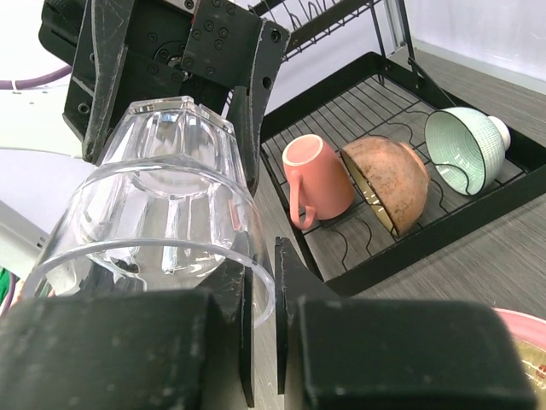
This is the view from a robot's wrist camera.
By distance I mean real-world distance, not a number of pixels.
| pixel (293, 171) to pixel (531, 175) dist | 256mm |
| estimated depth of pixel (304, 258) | 479mm |
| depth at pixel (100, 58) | 162mm |
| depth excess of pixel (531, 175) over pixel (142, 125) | 199mm |
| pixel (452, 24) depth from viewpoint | 595mm |
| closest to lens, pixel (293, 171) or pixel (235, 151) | Pixel (235, 151) |
